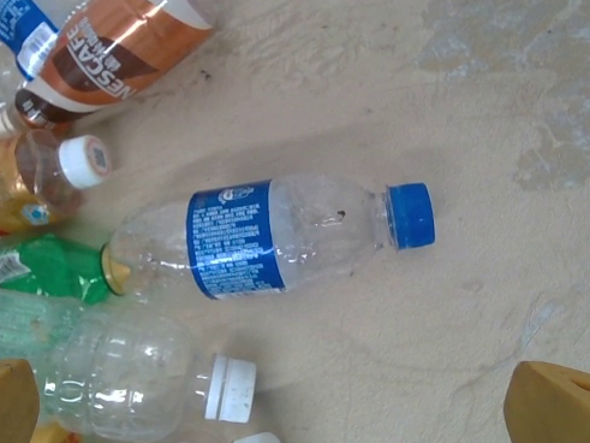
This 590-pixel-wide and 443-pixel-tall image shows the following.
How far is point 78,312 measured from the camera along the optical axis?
23.1cm

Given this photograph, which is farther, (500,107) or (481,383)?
(500,107)

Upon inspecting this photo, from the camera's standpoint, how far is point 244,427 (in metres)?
0.255

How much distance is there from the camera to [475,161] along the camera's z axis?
0.252 m

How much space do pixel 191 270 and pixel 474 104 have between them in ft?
0.564

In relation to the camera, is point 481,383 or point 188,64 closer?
point 481,383

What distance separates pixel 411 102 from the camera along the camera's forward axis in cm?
26.6

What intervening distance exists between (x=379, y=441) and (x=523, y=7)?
240mm

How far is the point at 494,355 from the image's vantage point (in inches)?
9.14

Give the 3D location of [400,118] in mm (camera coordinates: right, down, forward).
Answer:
(58, -57, 266)

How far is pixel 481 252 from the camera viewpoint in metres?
0.243

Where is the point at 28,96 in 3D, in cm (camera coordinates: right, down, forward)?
(-17.1, -7.9, 29.0)

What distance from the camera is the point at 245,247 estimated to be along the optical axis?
0.704 ft

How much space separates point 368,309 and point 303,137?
0.343 ft

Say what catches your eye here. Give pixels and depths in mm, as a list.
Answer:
- white cap (232, 390): 228 mm
- amber bottle (0, 184): 261 mm
- blue-labelled bottle (270, 234): 213 mm
- brown coffee bottle (120, 35): 259 mm
- green bottle (19, 270): 263 mm

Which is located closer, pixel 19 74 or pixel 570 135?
pixel 570 135

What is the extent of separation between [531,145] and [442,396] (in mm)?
133

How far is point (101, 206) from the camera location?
0.305m
